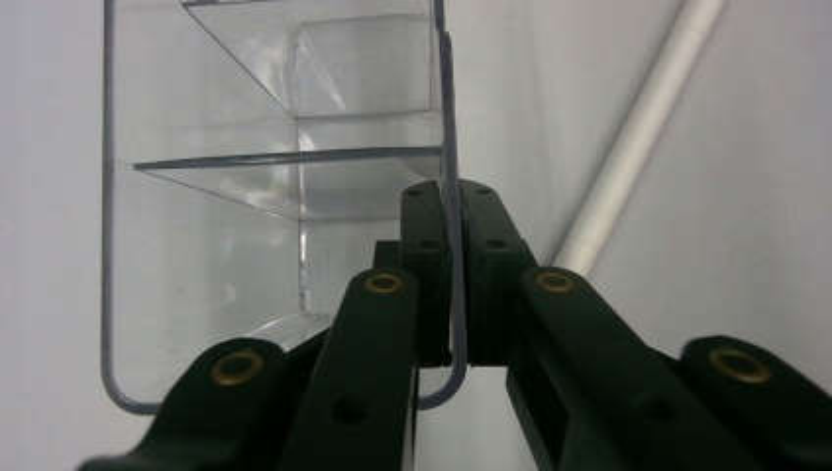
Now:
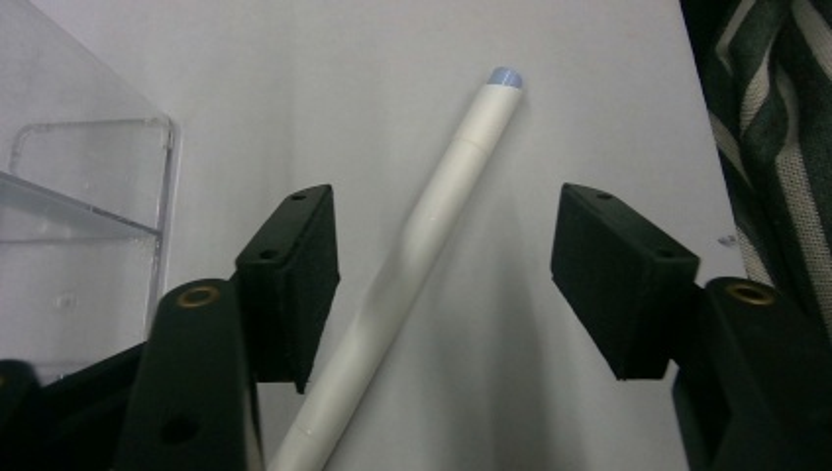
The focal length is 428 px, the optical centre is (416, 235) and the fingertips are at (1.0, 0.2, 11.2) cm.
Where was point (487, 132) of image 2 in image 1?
[709, 17]
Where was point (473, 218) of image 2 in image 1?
[687, 93]
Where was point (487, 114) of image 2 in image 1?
[708, 1]
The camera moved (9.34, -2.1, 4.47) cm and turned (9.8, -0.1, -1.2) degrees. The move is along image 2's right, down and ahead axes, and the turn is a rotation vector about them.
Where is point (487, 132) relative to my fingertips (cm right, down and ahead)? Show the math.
Match in image 1: (709, 17)
Lens distortion: small
Without the rotation = (709, 17) rotated by (-9.8, 0.1, 1.2) degrees = (694, 108)
Parallax in x = 694 - 487 = 207 px
Pixels from centre = 694 - 416 = 278 px
Depth = (focal length * move right - pixels from centre * move ahead) / parallax = (428 * 9.34 - 278 * 4.47) / 207 = (3997.52 - 1242.66) / 207 = 2754.86 / 207 = 13.3 cm
Right of the camera = (x - centre x) * depth / focal length = (487 - 416) * 13.3 / 428 = 2.2 cm
Down from the camera = (y - centre y) * depth / focal length = (132 - 235) * 13.3 / 428 = -3.2 cm
Offset = (right, down, depth) - fingertips = (2.2, -3.2, 13.3) - (1.0, 0.2, 11.2) = (1.2, -3.4, 2.1) cm
Between the fingers? no
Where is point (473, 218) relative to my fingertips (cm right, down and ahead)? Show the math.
Match in image 1: (687, 93)
Lens distortion: small
Without the rotation = (687, 93) rotated by (-9.8, 0.1, 1.2) degrees = (679, 176)
Parallax in x = 679 - 473 = 206 px
Pixels from centre = 679 - 416 = 263 px
Depth = (focal length * move right - pixels from centre * move ahead) / parallax = (428 * 9.34 - 263 * 4.47) / 206 = (3997.52 - 1175.61) / 206 = 2821.91 / 206 = 13.7 cm
Right of the camera = (x - centre x) * depth / focal length = (473 - 416) * 13.7 / 428 = 1.8 cm
Down from the camera = (y - centre y) * depth / focal length = (218 - 235) * 13.7 / 428 = -0.5 cm
Offset = (right, down, depth) - fingertips = (1.8, -0.5, 13.7) - (1.0, 0.2, 11.2) = (0.8, -0.7, 2.5) cm
Between the fingers? no
